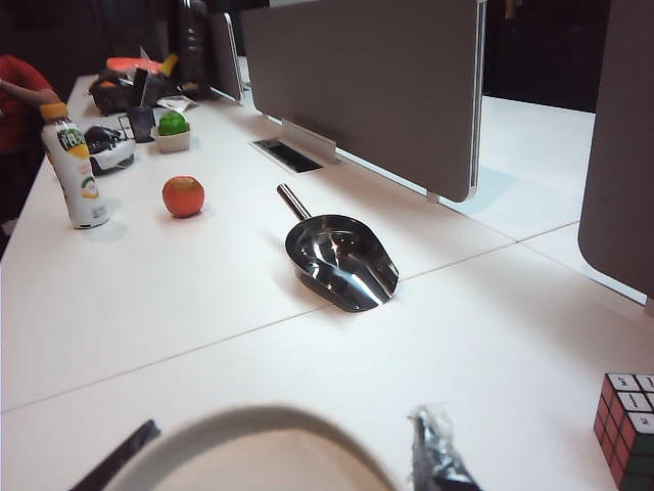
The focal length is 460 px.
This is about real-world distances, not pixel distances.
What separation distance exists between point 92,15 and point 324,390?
12.251ft

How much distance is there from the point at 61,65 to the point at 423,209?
11.340 feet

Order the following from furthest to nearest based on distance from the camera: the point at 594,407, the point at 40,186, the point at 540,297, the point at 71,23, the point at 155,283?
the point at 71,23 → the point at 40,186 → the point at 155,283 → the point at 540,297 → the point at 594,407

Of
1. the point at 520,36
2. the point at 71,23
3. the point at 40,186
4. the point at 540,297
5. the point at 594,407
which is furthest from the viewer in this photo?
the point at 71,23

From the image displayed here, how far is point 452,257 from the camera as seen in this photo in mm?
655

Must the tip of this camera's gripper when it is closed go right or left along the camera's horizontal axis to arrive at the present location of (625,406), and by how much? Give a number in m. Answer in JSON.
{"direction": "right", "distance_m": 0.214}

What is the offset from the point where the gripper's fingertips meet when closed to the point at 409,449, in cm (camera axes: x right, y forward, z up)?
(7.1, 28.1, -12.9)

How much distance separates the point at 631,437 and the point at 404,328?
0.794 feet

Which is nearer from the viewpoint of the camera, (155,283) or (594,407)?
(594,407)

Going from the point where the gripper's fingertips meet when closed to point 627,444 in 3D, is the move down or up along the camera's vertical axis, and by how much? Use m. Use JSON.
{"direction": "down", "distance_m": 0.098}

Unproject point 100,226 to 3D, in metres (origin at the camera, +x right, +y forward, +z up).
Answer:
(-0.410, 0.824, 0.031)

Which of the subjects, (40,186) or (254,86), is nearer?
(40,186)

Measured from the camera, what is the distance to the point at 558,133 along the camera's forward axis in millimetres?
1210

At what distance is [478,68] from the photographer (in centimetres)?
63.2

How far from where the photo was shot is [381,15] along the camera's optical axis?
76.9cm

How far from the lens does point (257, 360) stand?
484 mm

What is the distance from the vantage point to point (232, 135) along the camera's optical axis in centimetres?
139.8

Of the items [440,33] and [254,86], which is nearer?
[440,33]

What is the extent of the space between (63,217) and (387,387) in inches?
28.92

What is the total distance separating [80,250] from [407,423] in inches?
23.47

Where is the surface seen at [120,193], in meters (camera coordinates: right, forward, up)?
(-0.448, 0.982, 0.106)

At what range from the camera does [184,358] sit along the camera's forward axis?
1.615ft

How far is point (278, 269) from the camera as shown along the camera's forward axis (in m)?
0.647

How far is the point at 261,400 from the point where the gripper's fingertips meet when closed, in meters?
0.360

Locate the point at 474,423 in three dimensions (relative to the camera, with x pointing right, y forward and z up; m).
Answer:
(0.120, 0.395, -0.152)

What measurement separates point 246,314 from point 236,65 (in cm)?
148.7

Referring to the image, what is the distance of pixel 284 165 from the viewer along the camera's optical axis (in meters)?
1.081
